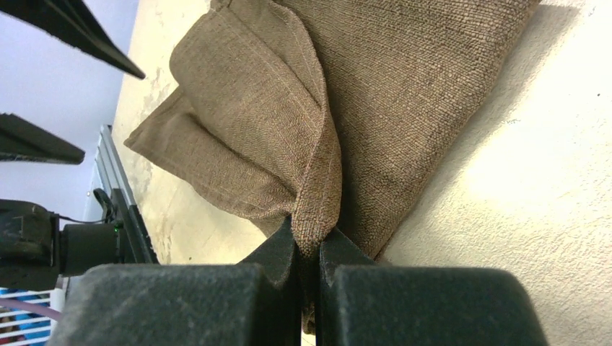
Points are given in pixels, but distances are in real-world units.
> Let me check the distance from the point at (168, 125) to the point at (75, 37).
My estimate is 96 mm.
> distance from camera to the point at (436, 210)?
I'd estimate 124 mm.
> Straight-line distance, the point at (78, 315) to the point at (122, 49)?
Roughly 625 mm.
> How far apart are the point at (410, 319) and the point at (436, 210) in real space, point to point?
About 102 mm, straight-line.
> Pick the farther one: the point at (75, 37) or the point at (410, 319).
It's the point at (75, 37).
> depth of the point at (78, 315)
Estimated at 31 mm.
